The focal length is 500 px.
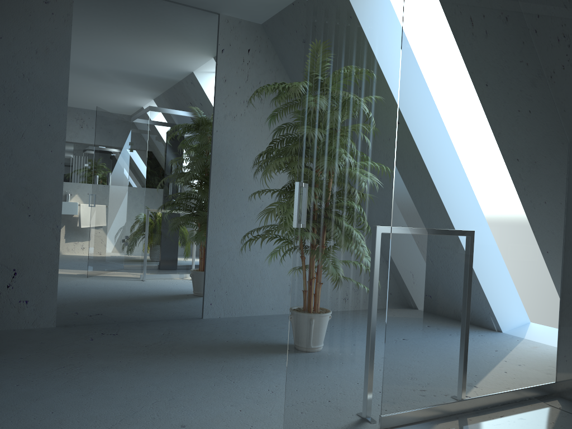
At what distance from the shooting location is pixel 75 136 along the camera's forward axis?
3561 mm

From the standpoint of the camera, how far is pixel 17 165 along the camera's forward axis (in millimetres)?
3376

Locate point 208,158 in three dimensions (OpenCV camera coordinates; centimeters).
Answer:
(-63, -46, 405)

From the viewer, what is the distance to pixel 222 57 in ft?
13.4

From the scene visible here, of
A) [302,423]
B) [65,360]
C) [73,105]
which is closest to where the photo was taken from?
[302,423]

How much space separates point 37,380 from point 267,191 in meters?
1.63

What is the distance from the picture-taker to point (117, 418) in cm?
207

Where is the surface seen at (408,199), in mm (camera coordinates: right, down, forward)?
(370, -45, 1500)

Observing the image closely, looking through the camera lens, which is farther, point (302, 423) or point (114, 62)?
point (114, 62)

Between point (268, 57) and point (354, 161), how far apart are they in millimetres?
2970

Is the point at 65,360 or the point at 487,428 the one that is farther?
the point at 65,360

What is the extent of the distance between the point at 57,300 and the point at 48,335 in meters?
0.32

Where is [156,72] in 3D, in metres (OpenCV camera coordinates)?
(-1.00, -1.09, 3.83)

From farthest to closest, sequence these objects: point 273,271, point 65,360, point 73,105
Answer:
point 273,271 > point 73,105 > point 65,360

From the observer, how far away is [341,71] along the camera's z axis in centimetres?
160

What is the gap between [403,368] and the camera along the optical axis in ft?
4.90

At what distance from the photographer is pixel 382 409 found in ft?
4.98

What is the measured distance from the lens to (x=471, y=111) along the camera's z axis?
143cm

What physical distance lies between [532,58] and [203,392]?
1.99m

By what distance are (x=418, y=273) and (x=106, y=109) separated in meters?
2.93

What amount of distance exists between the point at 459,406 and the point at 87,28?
346 cm

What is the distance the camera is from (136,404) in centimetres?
223

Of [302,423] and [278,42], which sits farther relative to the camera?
[278,42]
